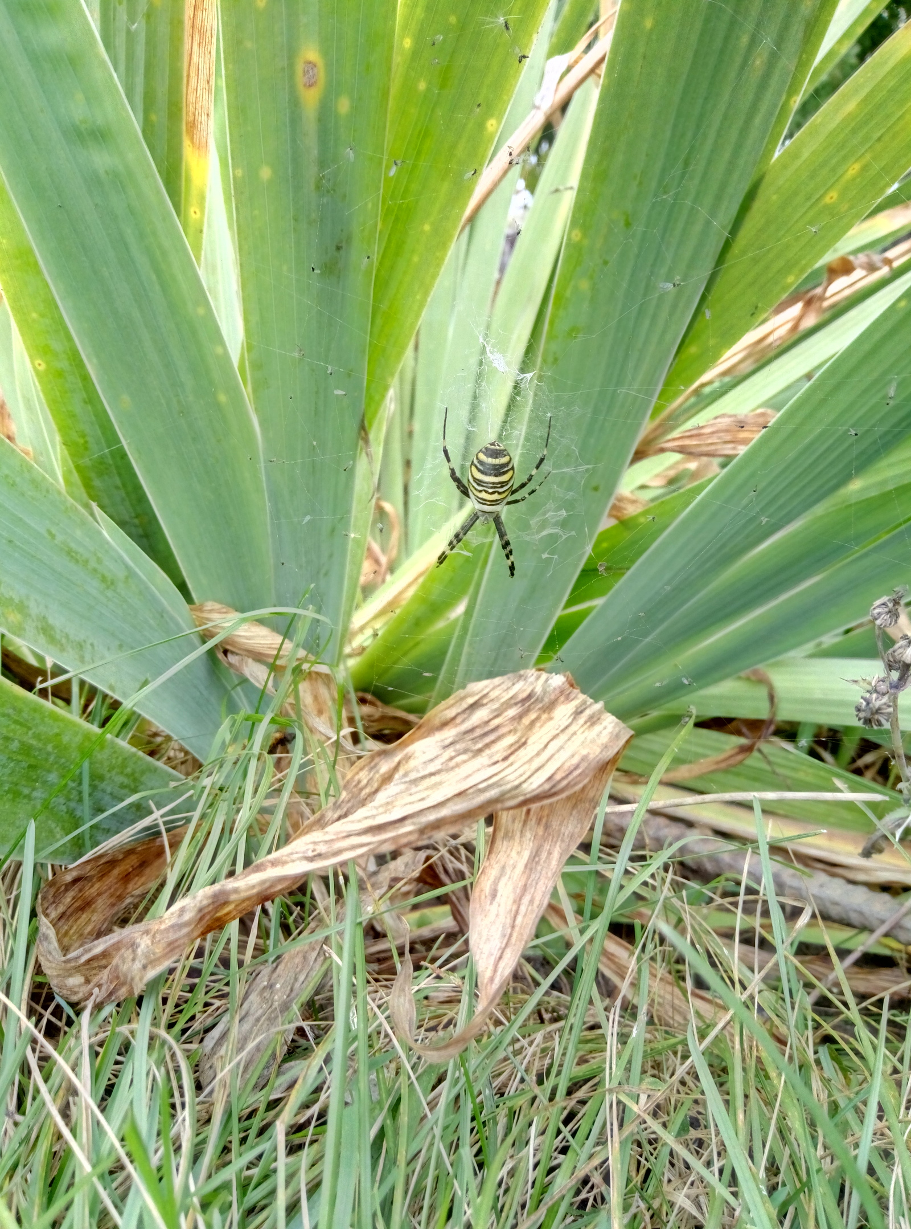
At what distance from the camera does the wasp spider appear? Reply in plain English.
The wasp spider sits about 22.3 centimeters away.
